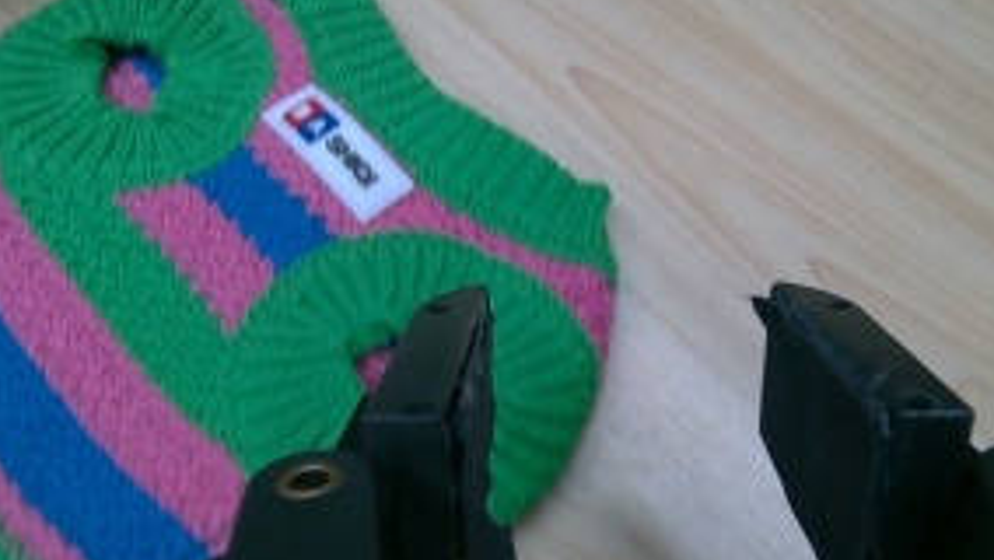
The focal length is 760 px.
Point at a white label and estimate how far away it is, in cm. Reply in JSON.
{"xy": [327, 138], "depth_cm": 16.9}
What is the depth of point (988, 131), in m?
0.190
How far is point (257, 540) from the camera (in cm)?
6.0
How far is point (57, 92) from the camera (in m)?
0.171
